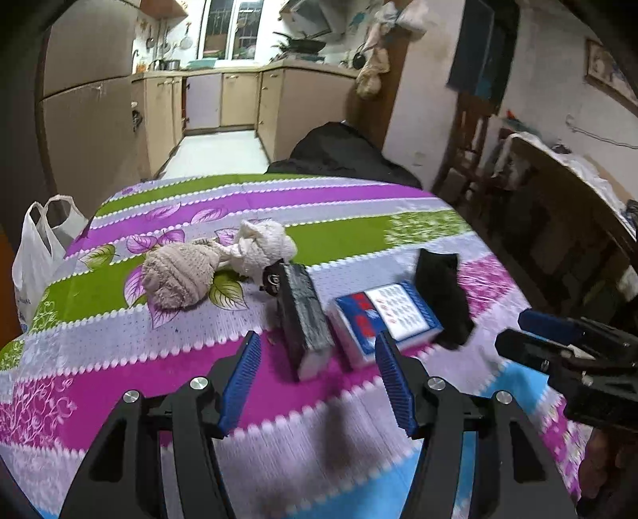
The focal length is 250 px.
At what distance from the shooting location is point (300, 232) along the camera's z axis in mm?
258

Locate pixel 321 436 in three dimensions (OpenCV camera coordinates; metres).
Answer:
(0.002, 0.099, 0.123)

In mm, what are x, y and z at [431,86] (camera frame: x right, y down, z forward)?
(667, -1094, 1019)

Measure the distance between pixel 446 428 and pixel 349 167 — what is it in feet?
3.623

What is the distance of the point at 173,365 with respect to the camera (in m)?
0.137

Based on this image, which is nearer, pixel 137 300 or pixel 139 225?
pixel 137 300

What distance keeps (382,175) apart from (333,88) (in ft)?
2.264

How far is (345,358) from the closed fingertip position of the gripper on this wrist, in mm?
47

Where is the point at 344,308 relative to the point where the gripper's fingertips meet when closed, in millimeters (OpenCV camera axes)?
(18, -11, 29)

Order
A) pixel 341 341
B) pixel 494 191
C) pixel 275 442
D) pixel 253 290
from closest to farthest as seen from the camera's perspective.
pixel 275 442
pixel 341 341
pixel 253 290
pixel 494 191

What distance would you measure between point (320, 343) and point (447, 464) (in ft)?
0.287

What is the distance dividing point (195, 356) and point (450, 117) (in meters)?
1.781

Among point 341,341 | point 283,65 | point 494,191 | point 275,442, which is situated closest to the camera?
point 275,442

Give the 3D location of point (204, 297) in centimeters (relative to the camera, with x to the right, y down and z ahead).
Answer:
(-9.1, 2.1, 18.1)

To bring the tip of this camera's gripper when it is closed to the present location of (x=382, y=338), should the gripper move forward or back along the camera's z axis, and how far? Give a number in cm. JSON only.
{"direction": "back", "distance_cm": 2.3}

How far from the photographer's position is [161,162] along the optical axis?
141.7cm

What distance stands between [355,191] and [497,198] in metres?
1.666

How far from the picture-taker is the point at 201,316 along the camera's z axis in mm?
169

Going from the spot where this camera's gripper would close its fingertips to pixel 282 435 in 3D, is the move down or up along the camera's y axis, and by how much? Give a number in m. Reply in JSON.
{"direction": "down", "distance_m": 0.062}

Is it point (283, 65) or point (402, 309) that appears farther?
point (283, 65)

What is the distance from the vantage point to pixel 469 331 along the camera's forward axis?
0.168 m

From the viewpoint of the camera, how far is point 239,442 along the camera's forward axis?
0.369 ft

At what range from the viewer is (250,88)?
2.127m

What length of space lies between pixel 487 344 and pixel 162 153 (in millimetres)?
2043

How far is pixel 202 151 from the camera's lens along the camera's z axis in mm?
1886

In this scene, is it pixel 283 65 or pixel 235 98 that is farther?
pixel 235 98

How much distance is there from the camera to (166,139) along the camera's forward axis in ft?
4.753
